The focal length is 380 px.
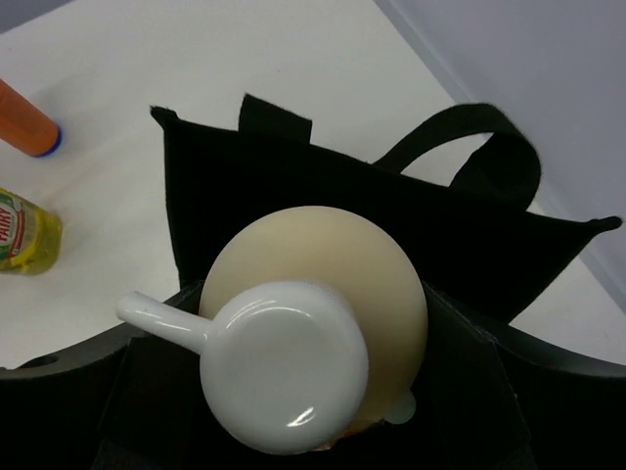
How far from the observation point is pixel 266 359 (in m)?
0.07

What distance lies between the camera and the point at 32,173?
0.50m

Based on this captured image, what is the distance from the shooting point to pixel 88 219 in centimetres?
48.9

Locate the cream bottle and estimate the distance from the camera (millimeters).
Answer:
(322,264), 113 millimeters

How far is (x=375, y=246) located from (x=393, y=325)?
0.081 ft

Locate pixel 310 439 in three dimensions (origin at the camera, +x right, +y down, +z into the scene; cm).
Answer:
(-0.1, 3.8, 7.3)

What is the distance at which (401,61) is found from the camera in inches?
21.58

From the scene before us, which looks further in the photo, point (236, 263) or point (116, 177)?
point (116, 177)

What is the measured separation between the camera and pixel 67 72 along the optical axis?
53.5cm

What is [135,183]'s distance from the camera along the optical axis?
0.50 metres

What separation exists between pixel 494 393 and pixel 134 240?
48.5 centimetres

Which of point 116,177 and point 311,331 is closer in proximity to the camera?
point 311,331

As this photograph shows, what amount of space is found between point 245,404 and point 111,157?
1.726ft

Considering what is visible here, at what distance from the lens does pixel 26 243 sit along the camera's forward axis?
0.43 meters

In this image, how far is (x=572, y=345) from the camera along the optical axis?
1.534 feet

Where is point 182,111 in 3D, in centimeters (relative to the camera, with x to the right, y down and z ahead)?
(-18.5, -17.6, 52.4)

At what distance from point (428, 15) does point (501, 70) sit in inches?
5.51

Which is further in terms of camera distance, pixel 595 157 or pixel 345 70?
pixel 345 70
